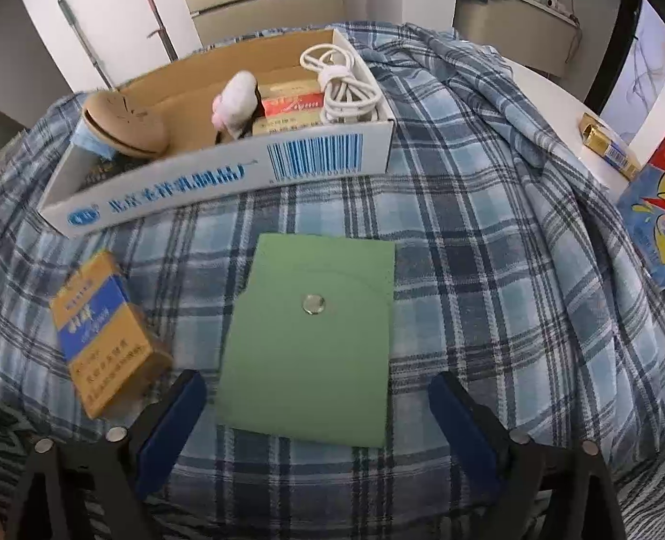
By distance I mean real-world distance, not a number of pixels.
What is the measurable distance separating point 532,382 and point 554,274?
0.065m

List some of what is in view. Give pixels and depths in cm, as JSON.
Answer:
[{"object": "cloth", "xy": [483, 260], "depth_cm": 14.0}]

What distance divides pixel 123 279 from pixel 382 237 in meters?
0.143

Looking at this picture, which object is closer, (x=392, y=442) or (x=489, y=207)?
(x=392, y=442)

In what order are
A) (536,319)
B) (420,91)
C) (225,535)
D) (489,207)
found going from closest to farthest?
1. (225,535)
2. (536,319)
3. (489,207)
4. (420,91)

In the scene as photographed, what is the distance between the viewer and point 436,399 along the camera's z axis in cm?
10.0

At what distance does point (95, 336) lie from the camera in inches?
4.25

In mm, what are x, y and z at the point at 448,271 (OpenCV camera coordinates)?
(58, 0, 138)

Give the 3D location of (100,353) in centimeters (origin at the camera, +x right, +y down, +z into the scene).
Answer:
(-11.1, 3.8, 10.4)

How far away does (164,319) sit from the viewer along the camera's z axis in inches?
5.20

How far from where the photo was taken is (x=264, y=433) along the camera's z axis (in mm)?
103

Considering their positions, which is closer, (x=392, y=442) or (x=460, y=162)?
(x=392, y=442)

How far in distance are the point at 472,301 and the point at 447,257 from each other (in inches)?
1.01

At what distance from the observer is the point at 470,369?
11.6cm

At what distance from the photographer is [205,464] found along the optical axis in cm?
10.0

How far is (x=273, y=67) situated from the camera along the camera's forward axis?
0.792 ft

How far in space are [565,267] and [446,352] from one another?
0.281ft

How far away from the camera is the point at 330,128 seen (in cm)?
13.2
